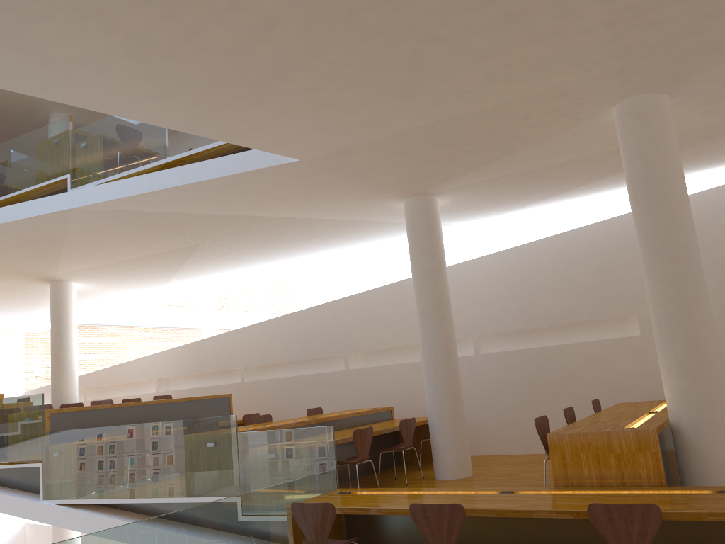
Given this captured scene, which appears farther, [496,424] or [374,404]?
[374,404]

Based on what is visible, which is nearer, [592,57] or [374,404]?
[592,57]

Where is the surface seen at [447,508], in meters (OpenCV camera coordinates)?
(0.53, 1.48, 3.93)

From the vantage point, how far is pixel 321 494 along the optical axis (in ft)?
17.7

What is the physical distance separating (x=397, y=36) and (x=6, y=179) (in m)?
6.61

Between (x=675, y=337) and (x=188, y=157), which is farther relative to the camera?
(x=188, y=157)

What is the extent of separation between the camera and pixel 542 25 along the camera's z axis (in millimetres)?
3854

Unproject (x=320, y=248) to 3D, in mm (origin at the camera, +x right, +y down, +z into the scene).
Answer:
(-660, -361, 9838)

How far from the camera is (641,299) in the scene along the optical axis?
7842 mm

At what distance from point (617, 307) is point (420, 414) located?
3.15 m

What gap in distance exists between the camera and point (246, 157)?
6.43 m

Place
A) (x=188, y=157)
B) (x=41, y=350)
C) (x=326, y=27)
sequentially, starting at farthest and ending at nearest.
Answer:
(x=41, y=350) → (x=188, y=157) → (x=326, y=27)

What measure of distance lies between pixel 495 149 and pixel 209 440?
404 cm

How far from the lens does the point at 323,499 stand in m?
5.11

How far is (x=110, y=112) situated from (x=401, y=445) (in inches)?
188

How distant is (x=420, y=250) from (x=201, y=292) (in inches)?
235

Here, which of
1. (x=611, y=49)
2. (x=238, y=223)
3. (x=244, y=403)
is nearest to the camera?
(x=611, y=49)

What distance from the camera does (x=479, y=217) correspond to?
28.5ft

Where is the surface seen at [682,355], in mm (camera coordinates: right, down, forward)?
(2379, 624, 4673)

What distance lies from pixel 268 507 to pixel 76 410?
4084 millimetres

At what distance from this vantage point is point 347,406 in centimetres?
989

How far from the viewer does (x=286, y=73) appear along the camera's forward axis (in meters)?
4.19

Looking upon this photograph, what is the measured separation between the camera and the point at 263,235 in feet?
29.5
